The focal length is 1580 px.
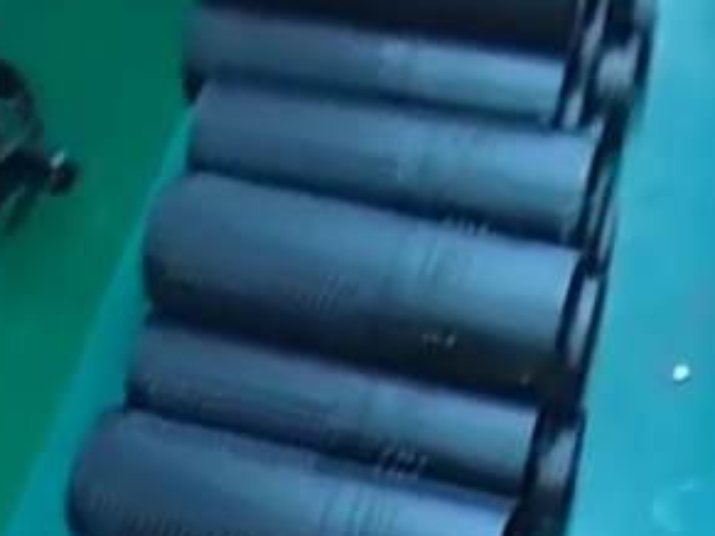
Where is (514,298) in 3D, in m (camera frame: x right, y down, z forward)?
(0.058, 0.011, 0.581)

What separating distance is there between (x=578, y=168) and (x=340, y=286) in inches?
4.40

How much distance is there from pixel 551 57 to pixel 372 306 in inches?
5.88

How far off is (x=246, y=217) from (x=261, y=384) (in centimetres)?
6.5

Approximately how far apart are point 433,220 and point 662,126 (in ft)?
0.823

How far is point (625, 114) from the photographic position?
81.0 centimetres

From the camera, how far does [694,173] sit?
31.90 inches

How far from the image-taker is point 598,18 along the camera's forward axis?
2.475 feet

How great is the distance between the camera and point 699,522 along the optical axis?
706mm

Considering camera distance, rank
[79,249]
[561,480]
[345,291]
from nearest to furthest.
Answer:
[345,291] < [561,480] < [79,249]

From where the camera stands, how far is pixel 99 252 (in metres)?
0.877

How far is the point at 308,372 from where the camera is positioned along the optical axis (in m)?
0.616

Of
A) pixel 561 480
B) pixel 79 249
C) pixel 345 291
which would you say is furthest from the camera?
pixel 79 249

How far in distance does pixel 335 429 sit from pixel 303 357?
30 millimetres

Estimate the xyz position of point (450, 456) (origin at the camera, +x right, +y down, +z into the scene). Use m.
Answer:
(0.036, 0.073, 0.610)

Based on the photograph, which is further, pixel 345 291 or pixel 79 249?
pixel 79 249

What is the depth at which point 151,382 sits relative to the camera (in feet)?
2.055

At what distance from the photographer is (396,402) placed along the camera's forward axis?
1.998 ft

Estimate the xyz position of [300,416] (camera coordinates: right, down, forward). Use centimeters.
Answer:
(-2.2, 5.8, 61.6)

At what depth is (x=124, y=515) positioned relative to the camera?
23.39 inches

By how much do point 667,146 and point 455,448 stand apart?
27.0 cm
